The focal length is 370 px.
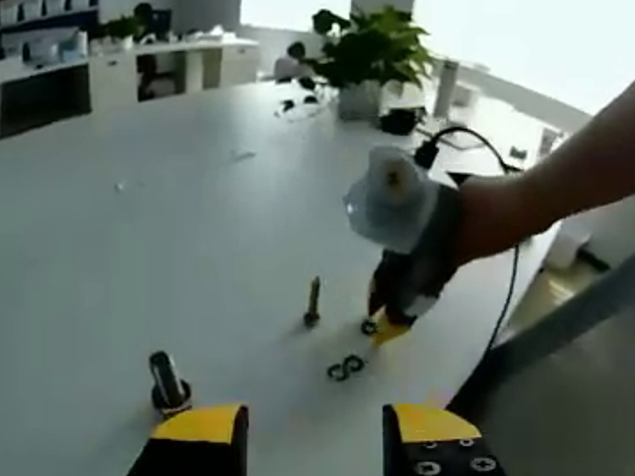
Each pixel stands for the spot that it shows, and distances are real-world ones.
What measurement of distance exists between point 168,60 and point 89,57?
1.362m

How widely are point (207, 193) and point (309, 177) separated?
0.196m

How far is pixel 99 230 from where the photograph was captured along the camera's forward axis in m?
0.486

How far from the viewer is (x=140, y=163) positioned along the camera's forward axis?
68.6cm

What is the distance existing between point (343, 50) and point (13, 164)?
0.909 meters

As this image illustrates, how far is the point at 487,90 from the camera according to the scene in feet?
8.119

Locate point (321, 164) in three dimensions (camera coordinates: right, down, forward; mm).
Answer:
(9, -149, 751)

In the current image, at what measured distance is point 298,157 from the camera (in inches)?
30.17

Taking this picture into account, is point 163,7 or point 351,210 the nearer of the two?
point 351,210

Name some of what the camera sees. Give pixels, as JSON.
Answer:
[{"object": "shelves", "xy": [20, 6]}]

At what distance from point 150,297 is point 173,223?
0.519ft

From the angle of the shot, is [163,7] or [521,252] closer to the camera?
[521,252]

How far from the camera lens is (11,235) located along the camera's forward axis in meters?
0.446

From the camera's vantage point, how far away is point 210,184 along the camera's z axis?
2.072 ft

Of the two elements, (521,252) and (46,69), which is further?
(46,69)

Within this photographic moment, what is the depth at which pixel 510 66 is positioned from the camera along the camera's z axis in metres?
2.276

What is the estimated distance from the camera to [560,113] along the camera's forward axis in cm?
214.9

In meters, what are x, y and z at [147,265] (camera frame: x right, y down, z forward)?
(-0.214, 0.034, 0.437)
